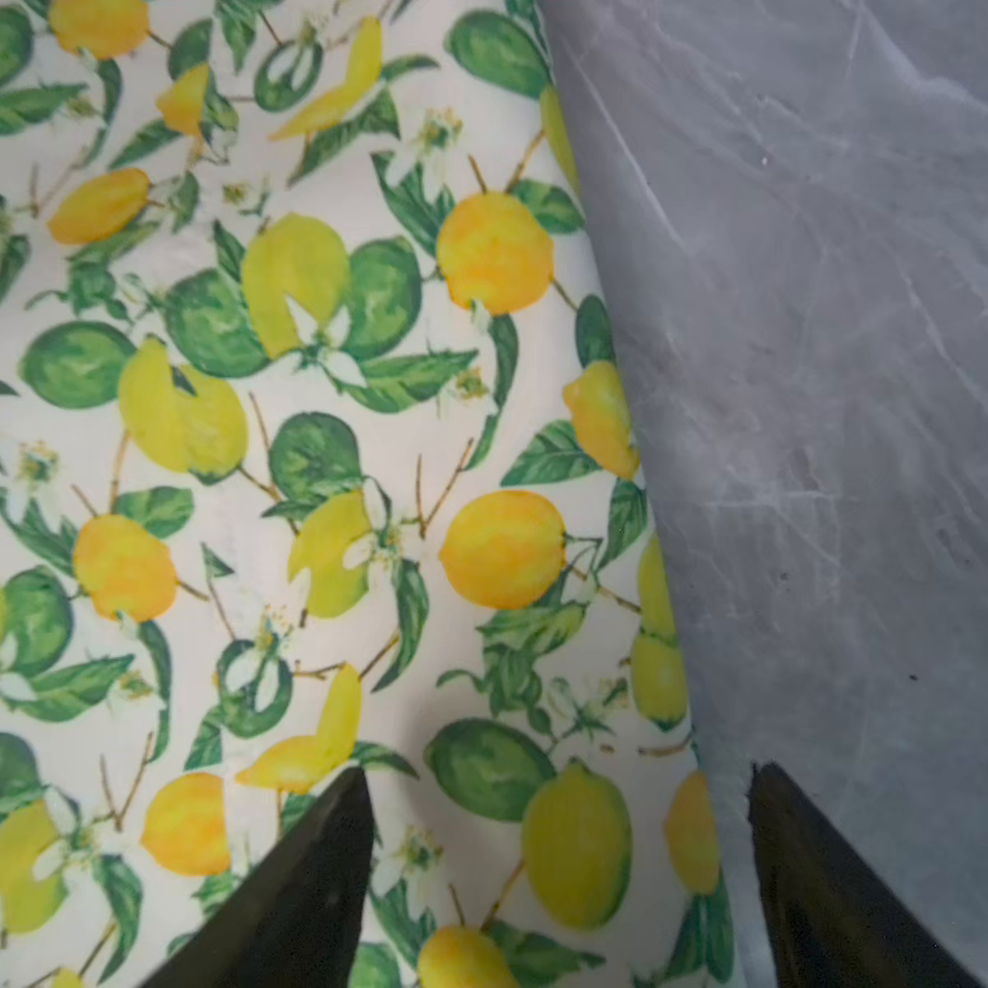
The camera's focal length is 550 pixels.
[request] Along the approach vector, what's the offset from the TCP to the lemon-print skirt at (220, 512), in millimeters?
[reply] 42 millimeters
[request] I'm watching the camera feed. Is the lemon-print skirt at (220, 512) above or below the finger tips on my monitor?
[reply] above
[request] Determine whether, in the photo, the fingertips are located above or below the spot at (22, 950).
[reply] above
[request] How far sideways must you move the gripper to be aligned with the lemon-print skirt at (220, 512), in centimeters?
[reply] 7.5 centimeters to the left
